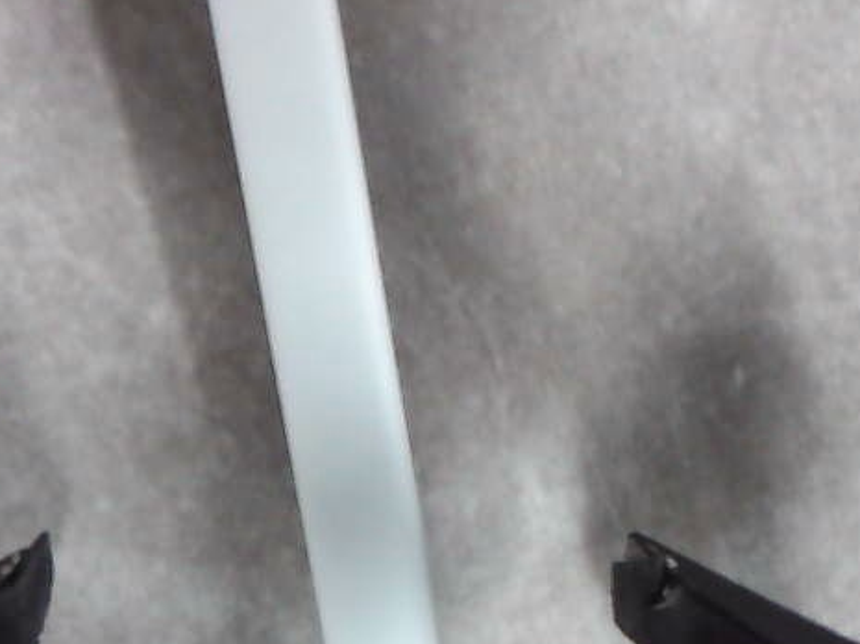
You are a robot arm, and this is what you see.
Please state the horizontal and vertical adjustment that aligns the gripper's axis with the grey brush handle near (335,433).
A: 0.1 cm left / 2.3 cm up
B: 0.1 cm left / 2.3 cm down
A
